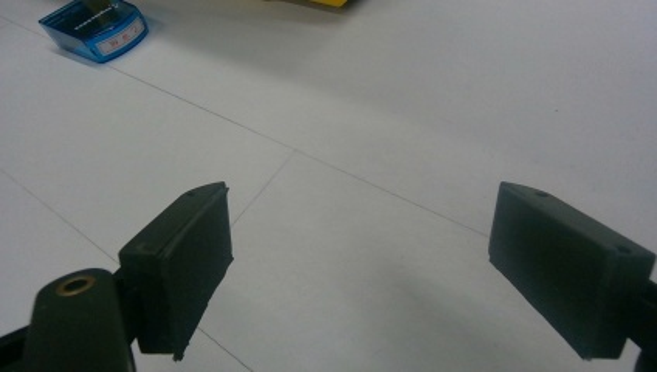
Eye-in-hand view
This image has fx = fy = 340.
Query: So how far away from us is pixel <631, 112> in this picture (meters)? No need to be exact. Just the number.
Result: 0.18
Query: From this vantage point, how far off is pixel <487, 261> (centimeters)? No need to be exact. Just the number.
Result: 14
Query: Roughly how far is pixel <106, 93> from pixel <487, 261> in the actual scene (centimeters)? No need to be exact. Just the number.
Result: 25
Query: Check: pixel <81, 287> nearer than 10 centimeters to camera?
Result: yes
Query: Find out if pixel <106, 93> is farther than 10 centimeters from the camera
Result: yes
